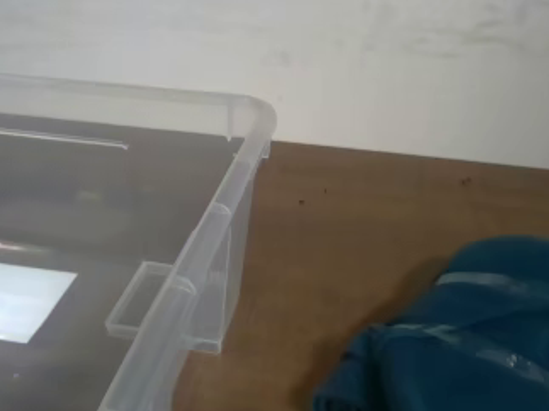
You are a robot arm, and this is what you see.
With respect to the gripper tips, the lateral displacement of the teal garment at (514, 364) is 12.3 centimeters to the right.
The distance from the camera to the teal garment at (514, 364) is 26.0 centimeters.
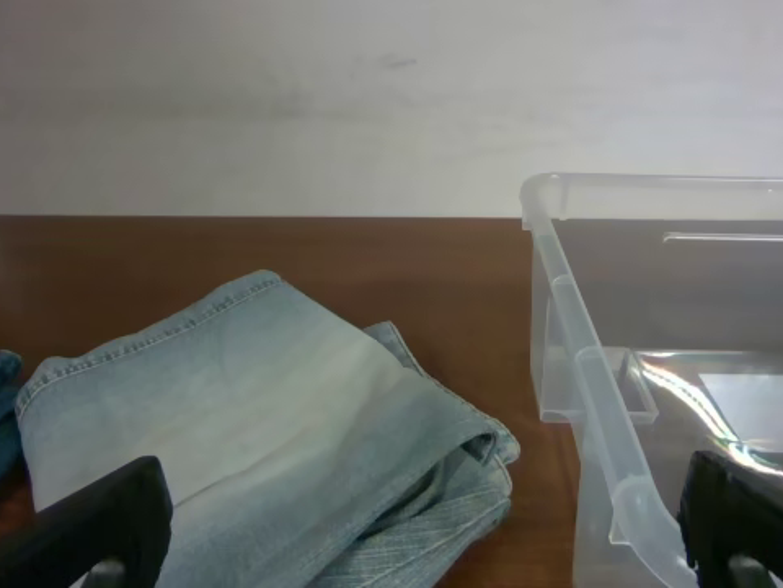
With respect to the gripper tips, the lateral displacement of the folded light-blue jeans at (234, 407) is 11.5 centimeters to the left.
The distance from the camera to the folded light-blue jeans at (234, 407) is 30.9 centimeters.
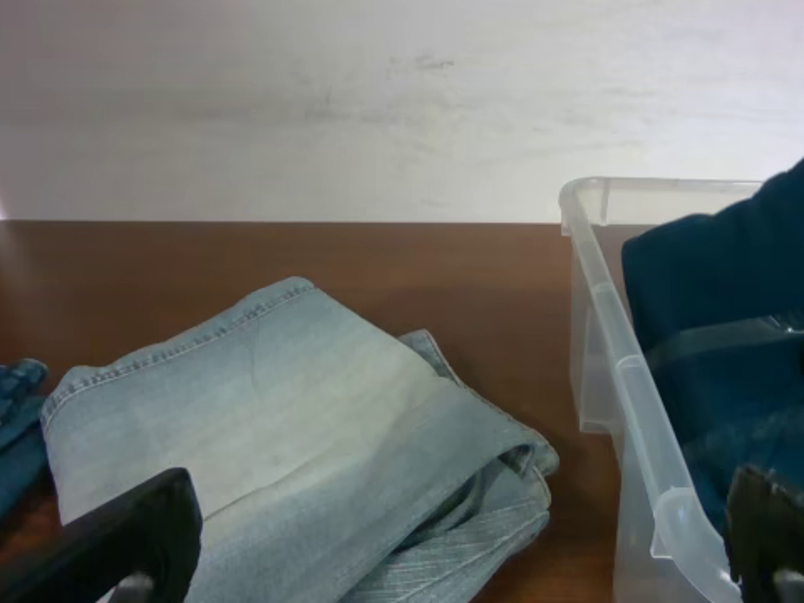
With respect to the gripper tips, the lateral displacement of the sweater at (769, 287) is 14.0 centimeters to the right.
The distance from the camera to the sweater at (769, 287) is 25.1 centimeters.
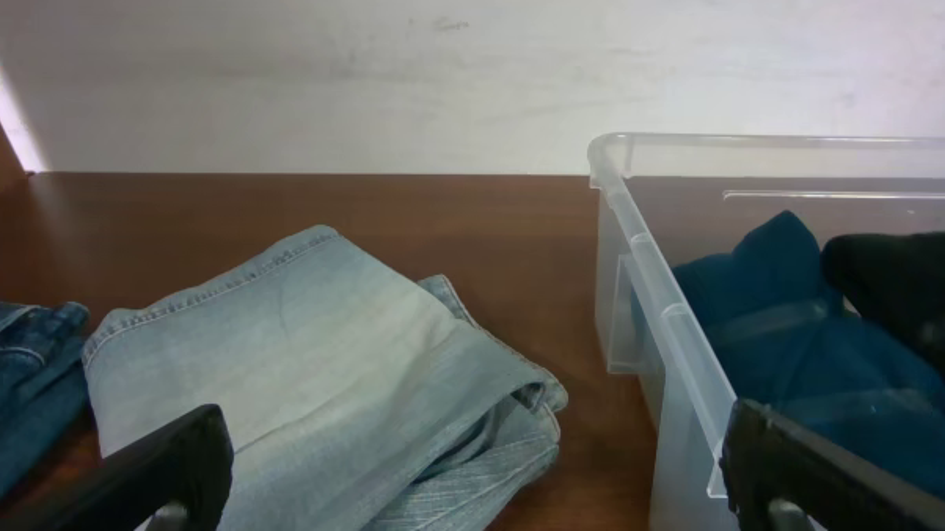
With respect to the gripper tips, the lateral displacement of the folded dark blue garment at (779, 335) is 15.2 centimeters to the right.
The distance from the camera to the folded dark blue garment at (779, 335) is 25.8 centimeters.
